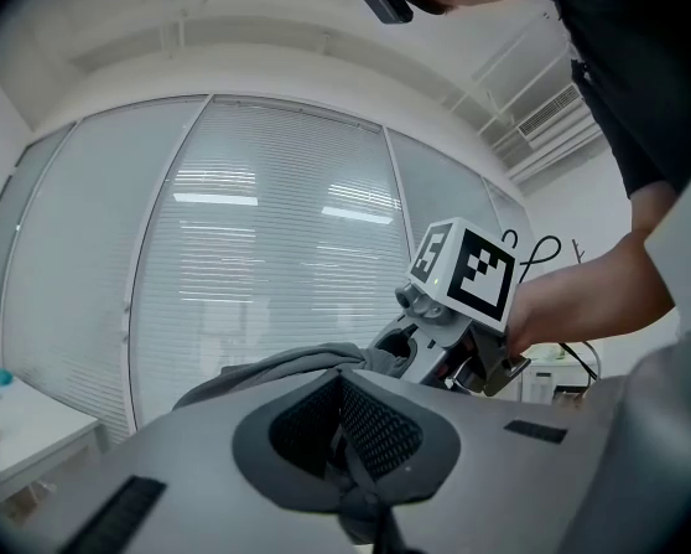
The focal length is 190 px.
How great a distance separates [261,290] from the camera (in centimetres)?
59.4

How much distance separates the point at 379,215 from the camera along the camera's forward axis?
82.9cm

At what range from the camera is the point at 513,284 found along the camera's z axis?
11.4 cm

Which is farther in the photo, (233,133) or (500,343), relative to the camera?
(233,133)

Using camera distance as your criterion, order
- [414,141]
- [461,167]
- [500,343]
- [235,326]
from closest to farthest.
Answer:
[500,343], [235,326], [414,141], [461,167]

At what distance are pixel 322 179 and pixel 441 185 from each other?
31.64 inches

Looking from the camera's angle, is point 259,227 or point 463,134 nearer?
point 259,227

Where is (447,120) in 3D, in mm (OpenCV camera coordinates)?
(1114, -1680, 1531)

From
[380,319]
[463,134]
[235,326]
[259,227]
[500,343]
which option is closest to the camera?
[500,343]

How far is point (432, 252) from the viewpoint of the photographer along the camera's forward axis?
0.479 feet

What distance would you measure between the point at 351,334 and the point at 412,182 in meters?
0.884

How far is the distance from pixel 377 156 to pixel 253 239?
802 mm

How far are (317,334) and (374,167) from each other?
0.858m

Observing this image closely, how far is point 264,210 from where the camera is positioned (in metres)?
0.658

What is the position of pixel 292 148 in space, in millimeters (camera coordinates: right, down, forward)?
(-247, -617, 770)

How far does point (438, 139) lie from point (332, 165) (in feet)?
3.807

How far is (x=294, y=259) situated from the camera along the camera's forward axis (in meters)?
0.655

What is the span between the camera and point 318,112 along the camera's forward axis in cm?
89.2

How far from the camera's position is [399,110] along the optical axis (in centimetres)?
119.8

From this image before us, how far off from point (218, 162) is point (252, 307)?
63.5 cm

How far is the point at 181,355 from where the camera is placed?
454 millimetres

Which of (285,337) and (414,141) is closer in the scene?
(285,337)

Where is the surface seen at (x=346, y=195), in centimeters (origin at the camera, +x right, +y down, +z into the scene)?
(0.4, -36.6, 79.6)
